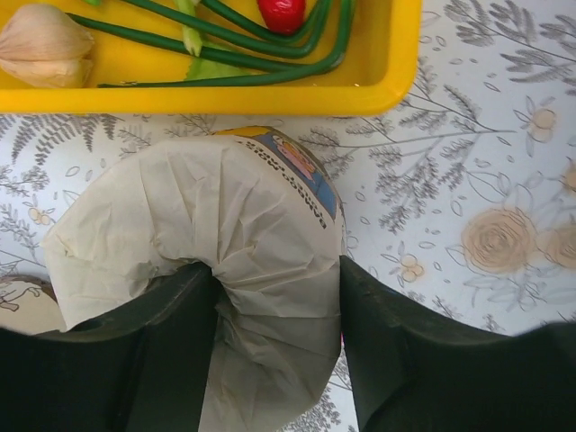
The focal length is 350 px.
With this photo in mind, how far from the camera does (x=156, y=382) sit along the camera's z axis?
0.249 ft

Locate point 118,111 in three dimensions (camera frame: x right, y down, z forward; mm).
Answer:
(-80, -53, 173)

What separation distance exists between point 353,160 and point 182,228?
0.131 metres

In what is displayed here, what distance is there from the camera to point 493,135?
0.197 metres

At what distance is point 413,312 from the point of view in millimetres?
84

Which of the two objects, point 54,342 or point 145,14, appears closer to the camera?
point 54,342

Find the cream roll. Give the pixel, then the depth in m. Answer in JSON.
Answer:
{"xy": [225, 207], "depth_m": 0.111}

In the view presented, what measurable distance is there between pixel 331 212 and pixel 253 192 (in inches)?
1.44

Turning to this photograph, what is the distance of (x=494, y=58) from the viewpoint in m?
0.191

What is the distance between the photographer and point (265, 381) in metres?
0.122

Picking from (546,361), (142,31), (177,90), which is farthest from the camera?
(142,31)

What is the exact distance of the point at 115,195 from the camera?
11.6 centimetres

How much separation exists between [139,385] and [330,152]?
6.90 inches

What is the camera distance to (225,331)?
0.408 feet

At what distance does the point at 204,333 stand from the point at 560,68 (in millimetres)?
221

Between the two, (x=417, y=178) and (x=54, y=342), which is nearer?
(x=54, y=342)

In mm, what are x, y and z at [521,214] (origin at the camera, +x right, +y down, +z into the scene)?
(139, -3, 201)

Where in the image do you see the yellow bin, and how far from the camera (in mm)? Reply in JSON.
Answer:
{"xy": [270, 99], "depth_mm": 157}

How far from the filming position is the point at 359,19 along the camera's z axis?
19.3 centimetres
